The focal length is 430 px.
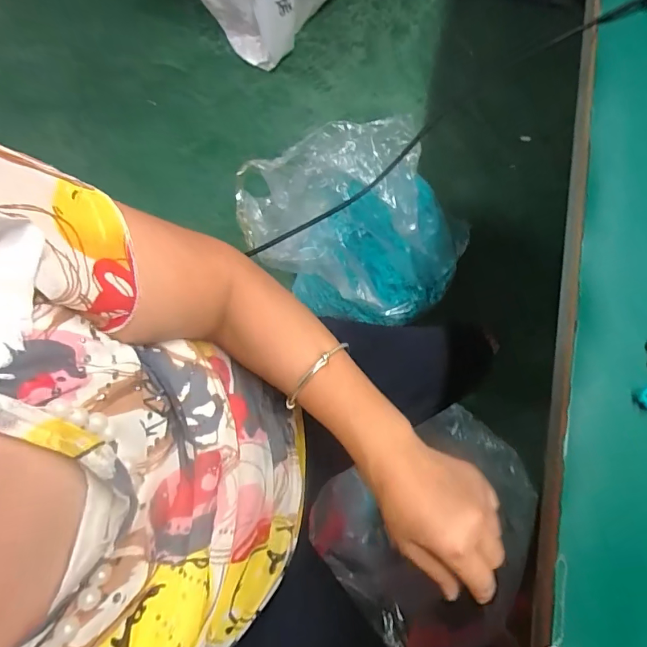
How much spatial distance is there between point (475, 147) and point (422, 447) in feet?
3.40

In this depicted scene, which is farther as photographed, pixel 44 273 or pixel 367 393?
pixel 367 393

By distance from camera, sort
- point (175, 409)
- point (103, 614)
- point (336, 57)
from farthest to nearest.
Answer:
point (336, 57) → point (175, 409) → point (103, 614)

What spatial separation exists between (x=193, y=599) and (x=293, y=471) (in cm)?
13.0

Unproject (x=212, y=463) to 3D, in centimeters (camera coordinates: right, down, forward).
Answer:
(-7.1, 9.1, 30.1)

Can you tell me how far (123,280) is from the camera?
0.782 ft

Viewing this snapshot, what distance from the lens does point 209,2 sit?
1319mm

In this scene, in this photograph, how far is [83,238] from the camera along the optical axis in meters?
0.23

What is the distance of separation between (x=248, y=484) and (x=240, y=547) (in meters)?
0.04

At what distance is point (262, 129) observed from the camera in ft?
4.36

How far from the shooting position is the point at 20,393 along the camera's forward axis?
0.19m

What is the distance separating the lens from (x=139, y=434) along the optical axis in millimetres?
249

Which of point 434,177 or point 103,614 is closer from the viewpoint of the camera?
point 103,614

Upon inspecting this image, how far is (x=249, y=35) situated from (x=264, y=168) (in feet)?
2.84

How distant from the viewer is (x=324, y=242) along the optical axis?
808 millimetres

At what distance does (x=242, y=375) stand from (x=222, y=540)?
126 mm

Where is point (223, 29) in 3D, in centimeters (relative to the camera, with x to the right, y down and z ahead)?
(-32.3, -96.6, 136.1)

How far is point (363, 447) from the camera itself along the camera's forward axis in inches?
13.19

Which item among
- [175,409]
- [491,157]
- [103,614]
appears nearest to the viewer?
[103,614]

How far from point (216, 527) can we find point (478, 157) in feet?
3.75

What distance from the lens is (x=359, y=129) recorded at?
0.69m

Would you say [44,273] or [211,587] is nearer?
[44,273]

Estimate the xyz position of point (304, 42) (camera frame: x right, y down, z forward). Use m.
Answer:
(-0.059, -0.922, 1.337)
